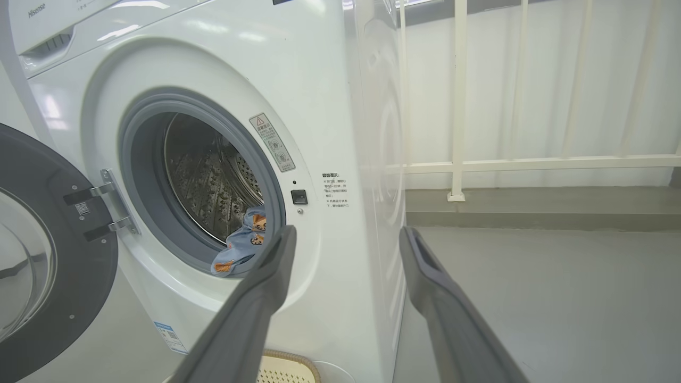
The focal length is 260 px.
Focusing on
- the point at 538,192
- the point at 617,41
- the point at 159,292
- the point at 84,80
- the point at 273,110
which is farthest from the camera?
the point at 538,192

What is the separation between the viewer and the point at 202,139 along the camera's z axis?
1.906ft

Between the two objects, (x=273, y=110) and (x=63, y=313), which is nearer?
(x=273, y=110)

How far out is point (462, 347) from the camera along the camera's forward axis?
0.199ft

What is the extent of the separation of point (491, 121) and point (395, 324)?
948 millimetres

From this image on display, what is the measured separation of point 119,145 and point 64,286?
273 mm

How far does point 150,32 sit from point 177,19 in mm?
50

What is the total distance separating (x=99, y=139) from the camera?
0.455 m

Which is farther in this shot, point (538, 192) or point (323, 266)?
point (538, 192)

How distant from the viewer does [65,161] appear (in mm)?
445

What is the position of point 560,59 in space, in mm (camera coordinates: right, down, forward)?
(812, -565, 919)

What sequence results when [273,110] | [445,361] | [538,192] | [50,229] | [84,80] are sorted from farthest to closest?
[538,192]
[50,229]
[84,80]
[273,110]
[445,361]

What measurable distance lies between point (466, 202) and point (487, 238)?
0.677 feet

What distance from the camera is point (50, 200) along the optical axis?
1.390ft

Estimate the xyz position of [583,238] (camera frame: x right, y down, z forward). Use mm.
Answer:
(885, 94, 916)

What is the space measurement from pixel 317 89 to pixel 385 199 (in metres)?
0.235

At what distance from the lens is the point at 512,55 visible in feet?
3.167

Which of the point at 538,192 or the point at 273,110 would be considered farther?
the point at 538,192

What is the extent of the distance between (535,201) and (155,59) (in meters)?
1.301

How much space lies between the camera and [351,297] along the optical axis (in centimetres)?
39.9

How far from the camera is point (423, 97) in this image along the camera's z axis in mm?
1115

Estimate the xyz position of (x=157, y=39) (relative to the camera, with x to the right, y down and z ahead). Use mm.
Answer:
(-230, -220, 320)

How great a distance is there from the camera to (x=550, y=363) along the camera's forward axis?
0.550 m
